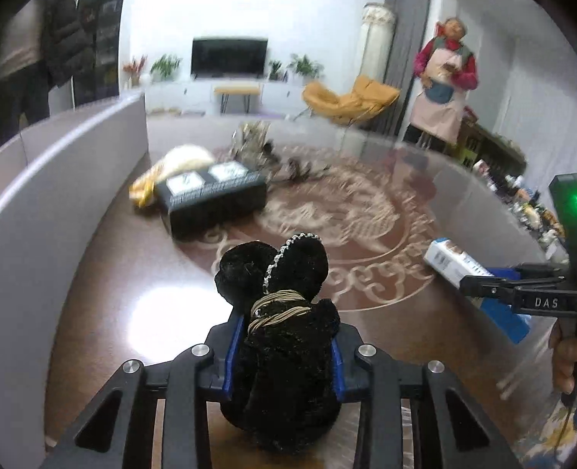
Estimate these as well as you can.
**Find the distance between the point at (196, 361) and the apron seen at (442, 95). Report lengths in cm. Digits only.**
192.5

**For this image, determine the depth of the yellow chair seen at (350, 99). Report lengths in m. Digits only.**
1.757

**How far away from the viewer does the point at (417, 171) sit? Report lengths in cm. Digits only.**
39.0

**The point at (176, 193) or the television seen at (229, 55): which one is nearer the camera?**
point at (176, 193)

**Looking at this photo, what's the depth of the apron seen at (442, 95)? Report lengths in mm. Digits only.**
1201

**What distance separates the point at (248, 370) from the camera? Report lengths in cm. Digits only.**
7.8

